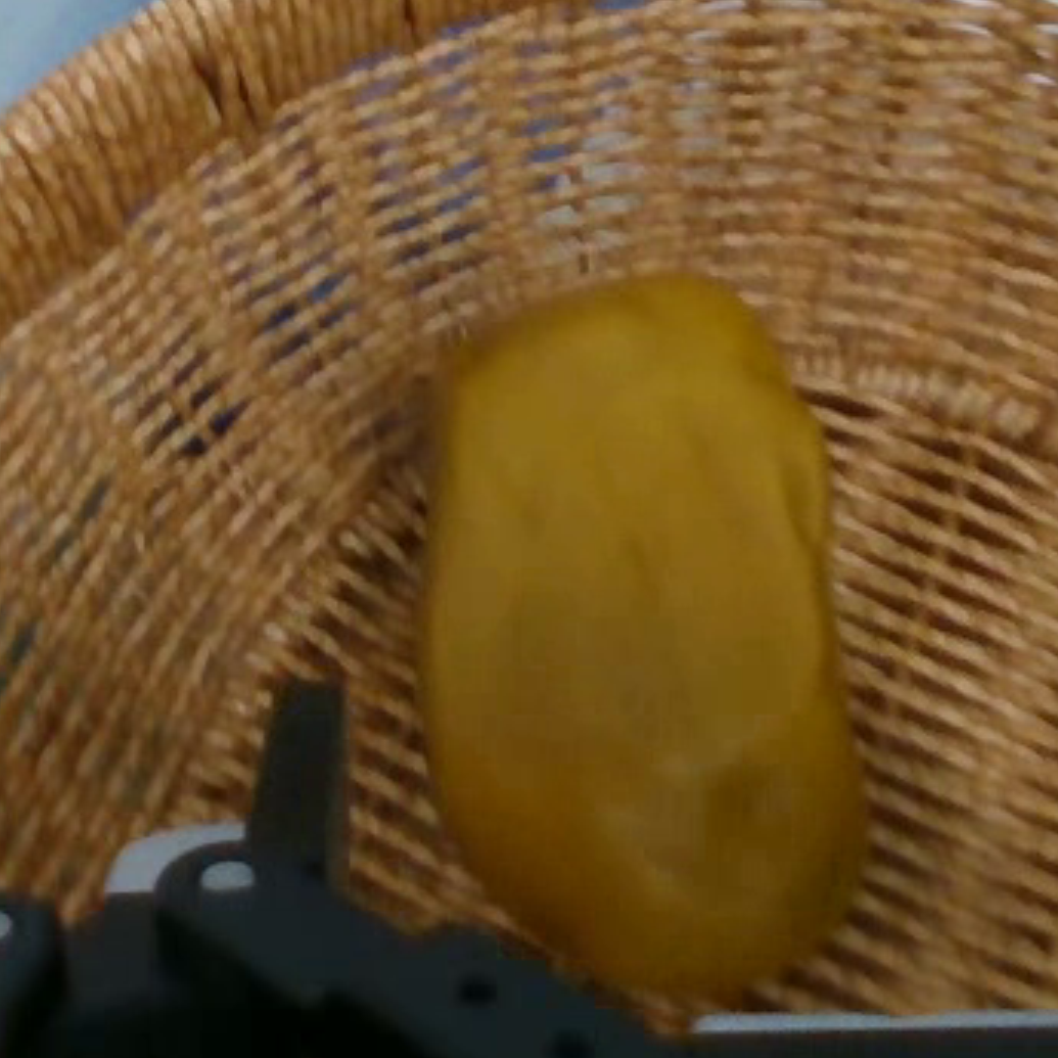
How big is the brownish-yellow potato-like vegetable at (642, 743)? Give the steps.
True size ≈ 9.0 cm
Edge pixels: (594, 290), (670, 1001)
Size in the image = √((670 − 594)² + (1001 − 290)²) = 715 px
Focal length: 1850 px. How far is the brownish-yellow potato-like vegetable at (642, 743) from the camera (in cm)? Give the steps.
Distance from the camera = focal length × true size / size in the image = 1850 × 9.0 / 715 = 23.3 cm
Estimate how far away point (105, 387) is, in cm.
25.2
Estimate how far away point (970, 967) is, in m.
0.246
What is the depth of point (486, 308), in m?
0.280
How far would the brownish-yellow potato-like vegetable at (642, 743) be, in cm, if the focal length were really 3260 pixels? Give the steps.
Distance from the camera = focal length × true size / size in the image = 3260 × 9.0 / 715 = 41.0 cm
